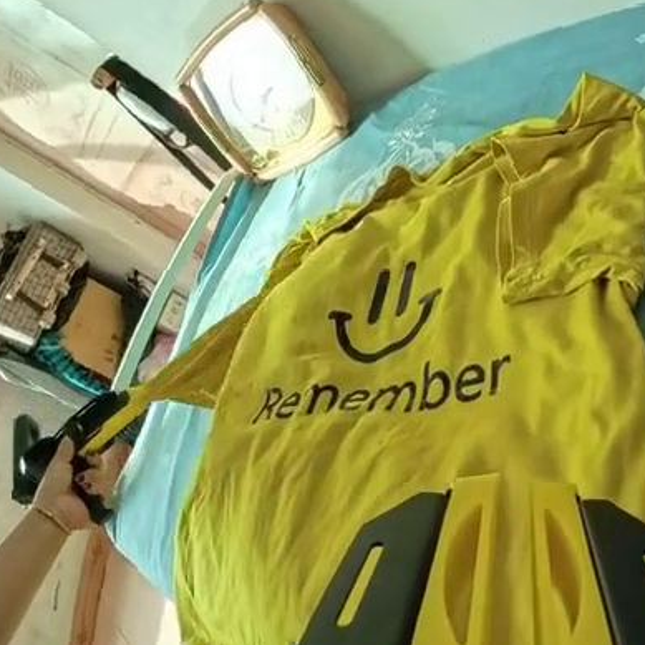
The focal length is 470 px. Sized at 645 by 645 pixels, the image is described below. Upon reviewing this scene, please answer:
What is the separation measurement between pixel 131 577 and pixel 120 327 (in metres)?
1.35

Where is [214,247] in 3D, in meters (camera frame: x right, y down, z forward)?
(-0.268, -0.189, 1.219)

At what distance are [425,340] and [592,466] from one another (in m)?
0.23

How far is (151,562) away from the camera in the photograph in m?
0.74

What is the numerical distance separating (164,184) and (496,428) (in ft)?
6.02

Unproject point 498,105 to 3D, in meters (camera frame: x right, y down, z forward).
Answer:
(0.216, -0.324, 0.637)

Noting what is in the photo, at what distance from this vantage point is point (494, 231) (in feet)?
1.54

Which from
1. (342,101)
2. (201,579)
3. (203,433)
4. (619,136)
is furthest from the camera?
(342,101)

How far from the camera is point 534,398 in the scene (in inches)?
12.64

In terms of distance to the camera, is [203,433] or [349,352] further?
[203,433]

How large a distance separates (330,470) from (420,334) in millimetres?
160

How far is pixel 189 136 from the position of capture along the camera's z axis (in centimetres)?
138.9

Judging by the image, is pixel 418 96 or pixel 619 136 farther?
pixel 418 96

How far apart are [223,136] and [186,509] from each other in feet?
2.96

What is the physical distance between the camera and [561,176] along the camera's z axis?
0.42 m

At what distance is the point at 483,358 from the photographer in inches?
15.21

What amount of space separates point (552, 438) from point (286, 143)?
3.326 feet

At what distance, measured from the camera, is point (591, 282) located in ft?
1.08

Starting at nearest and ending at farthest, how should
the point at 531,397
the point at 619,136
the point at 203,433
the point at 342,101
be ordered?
1. the point at 531,397
2. the point at 619,136
3. the point at 203,433
4. the point at 342,101

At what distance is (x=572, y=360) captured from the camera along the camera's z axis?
309 mm

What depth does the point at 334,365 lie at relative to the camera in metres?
0.54

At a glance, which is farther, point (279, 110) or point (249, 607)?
point (279, 110)

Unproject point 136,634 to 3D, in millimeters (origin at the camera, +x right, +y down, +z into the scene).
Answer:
(-1130, 1473, 2131)
